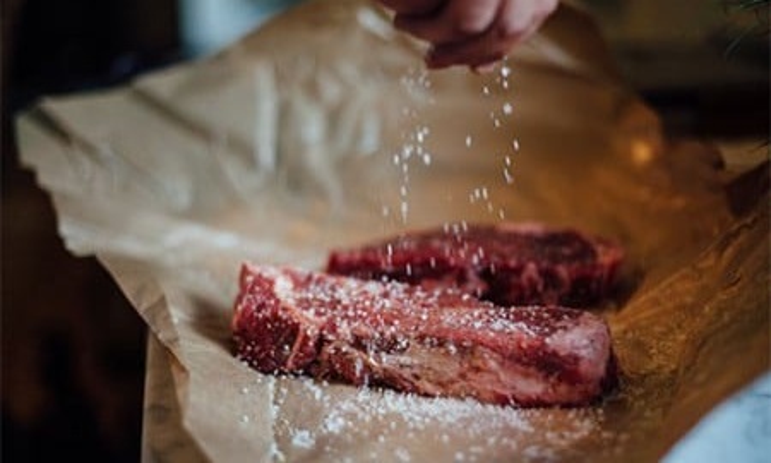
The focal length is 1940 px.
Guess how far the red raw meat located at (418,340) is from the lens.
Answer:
Approx. 98.8 cm.
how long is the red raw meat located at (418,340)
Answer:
Approx. 19.5 cm.
